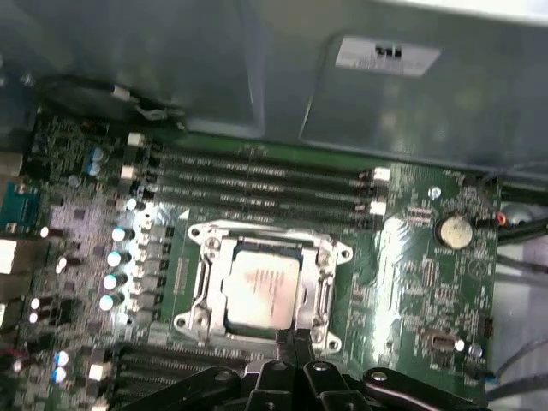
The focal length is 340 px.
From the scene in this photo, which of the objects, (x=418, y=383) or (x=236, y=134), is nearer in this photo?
(x=418, y=383)

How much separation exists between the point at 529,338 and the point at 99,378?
10.71 inches

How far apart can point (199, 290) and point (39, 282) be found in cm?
10.2

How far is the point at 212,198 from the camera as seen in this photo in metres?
0.215

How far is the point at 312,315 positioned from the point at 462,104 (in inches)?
5.37

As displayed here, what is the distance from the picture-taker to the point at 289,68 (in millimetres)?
127

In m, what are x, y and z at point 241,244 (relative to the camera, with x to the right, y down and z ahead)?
(-0.019, 0.021, 0.209)

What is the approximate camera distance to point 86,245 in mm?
213

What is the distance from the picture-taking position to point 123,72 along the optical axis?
0.156 metres

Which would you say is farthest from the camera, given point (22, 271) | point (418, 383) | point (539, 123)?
point (22, 271)

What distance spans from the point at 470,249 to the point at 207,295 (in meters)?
0.168

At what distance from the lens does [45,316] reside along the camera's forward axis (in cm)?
20.2

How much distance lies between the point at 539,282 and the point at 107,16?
287 millimetres

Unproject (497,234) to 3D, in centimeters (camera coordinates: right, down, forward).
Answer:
(14.5, 1.6, 21.7)

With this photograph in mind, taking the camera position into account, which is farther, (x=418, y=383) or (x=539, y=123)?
(x=539, y=123)

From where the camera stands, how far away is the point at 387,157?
0.217 metres

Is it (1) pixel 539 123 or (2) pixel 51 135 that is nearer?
(1) pixel 539 123

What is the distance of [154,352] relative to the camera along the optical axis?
20.6 cm

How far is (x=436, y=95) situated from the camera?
131mm

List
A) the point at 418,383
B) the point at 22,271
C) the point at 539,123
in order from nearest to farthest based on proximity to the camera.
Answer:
the point at 418,383, the point at 539,123, the point at 22,271

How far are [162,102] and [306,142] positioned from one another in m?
0.088

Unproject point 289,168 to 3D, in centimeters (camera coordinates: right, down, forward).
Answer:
(1.1, -2.7, 21.6)

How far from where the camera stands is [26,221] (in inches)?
8.25
